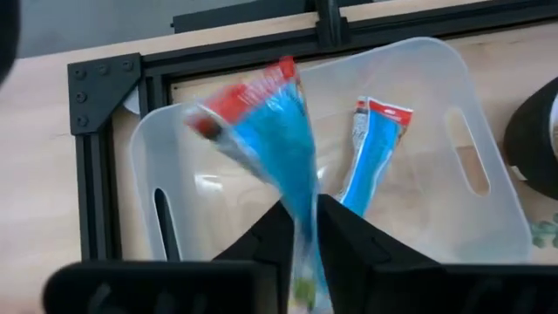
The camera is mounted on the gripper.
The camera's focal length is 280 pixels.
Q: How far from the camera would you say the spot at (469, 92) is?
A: Around 243 millimetres.
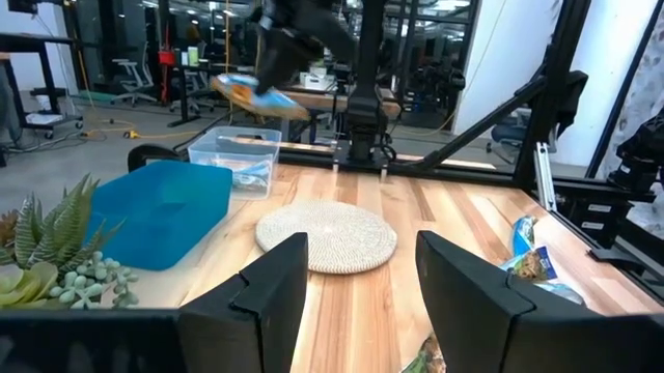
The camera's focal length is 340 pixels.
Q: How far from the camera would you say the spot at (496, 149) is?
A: Around 3614 millimetres.
